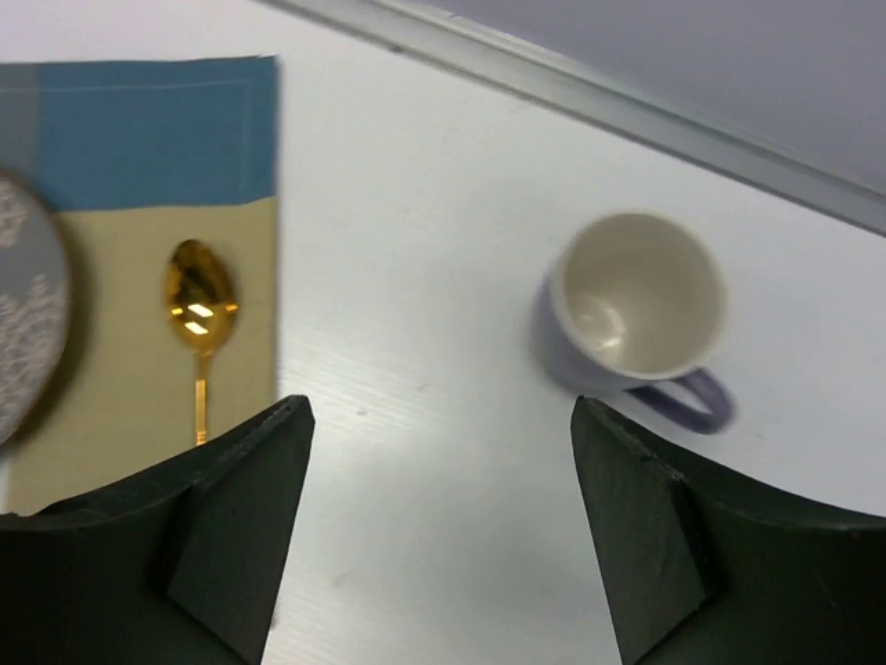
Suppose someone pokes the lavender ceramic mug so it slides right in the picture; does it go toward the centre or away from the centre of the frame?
Away from the centre
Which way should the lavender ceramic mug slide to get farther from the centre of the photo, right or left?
Right
